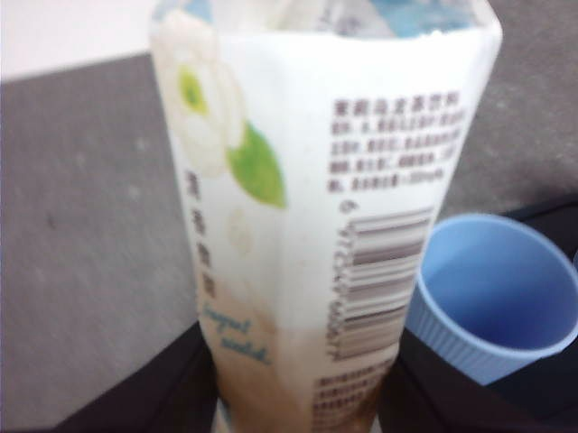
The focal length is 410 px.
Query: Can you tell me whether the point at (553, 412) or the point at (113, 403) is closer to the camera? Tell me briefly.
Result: The point at (113, 403), by the look of it.
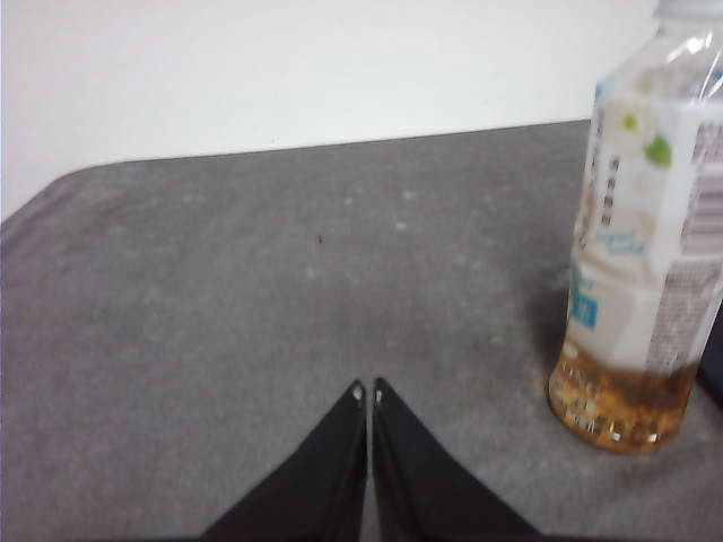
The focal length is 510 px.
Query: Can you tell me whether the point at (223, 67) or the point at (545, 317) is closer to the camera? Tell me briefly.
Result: The point at (545, 317), by the look of it.
